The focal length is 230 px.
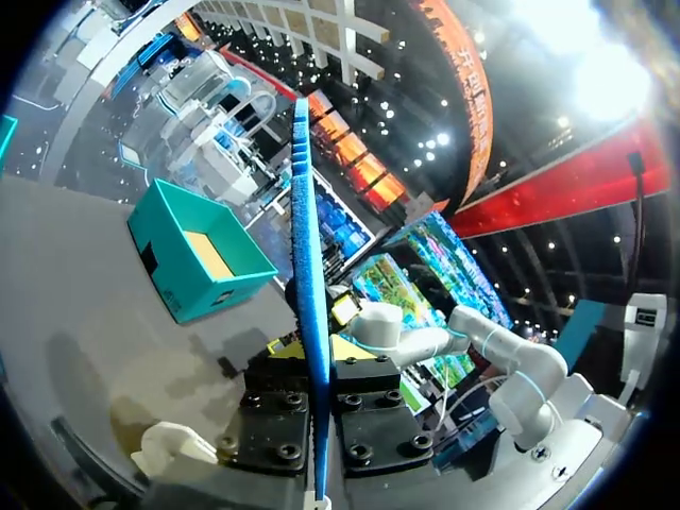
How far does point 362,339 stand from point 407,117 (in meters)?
5.908

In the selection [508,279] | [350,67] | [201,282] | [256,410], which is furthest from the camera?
[508,279]

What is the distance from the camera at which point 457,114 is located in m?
3.506

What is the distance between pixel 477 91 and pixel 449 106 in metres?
0.995

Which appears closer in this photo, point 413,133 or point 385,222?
point 413,133

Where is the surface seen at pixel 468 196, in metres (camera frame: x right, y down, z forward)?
(3.233, -1.396, 4.554)

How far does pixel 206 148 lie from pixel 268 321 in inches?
206.67

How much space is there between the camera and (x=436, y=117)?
158.66 inches

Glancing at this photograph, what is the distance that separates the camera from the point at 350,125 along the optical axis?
252.24 inches

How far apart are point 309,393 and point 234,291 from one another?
0.485 metres

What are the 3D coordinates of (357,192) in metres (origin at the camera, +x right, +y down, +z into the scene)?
(0.725, -1.804, 6.405)

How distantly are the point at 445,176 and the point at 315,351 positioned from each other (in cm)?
610.0

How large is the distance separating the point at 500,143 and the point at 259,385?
5241mm

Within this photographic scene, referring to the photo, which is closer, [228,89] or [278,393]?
[278,393]

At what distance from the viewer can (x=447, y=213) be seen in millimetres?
5183

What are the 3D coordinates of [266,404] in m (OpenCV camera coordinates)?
(-0.024, 0.054, 0.065)

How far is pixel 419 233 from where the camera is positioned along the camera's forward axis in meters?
2.383

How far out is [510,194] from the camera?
10.484 ft

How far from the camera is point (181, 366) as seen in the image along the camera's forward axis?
0.295 metres

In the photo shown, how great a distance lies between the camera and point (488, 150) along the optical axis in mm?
3543

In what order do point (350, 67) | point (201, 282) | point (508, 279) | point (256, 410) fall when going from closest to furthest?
point (256, 410) < point (201, 282) < point (350, 67) < point (508, 279)

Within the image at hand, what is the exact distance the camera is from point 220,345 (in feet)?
1.421

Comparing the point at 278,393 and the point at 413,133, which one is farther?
the point at 413,133
